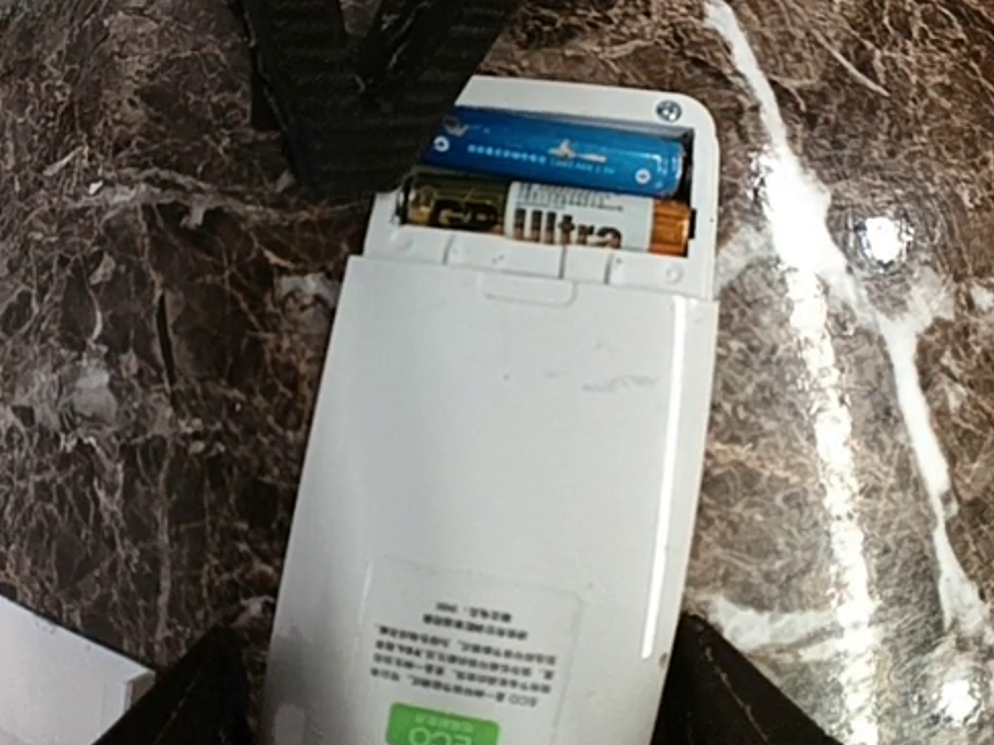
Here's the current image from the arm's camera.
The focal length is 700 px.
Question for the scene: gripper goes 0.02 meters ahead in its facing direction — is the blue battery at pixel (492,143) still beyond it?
yes
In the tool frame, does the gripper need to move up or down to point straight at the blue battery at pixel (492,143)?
up
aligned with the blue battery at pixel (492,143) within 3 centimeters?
no
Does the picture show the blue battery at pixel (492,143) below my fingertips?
no
